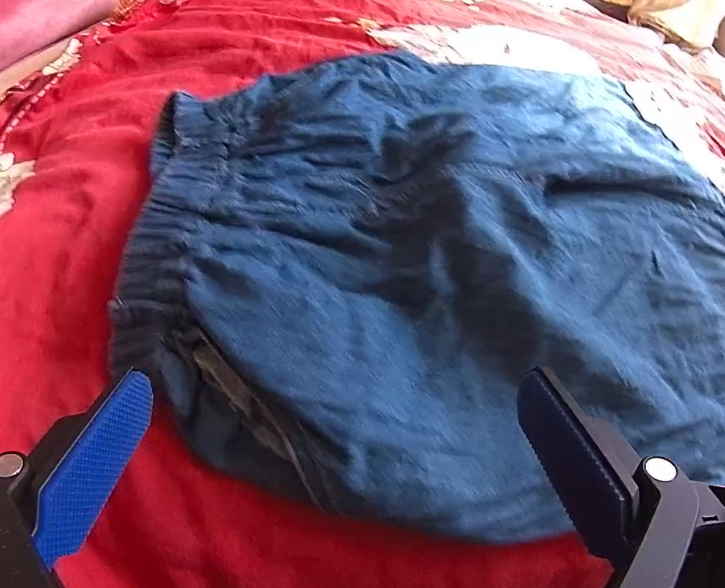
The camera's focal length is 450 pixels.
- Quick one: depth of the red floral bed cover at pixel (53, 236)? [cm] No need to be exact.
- About 21 centimetres.
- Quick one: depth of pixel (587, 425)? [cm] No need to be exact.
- About 8 centimetres.
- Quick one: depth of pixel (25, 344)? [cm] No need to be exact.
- About 17 centimetres.
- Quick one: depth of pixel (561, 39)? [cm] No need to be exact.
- About 49 centimetres.
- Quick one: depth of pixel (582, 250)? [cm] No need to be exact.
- About 23 centimetres.
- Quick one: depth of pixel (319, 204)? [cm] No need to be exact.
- About 23 centimetres.
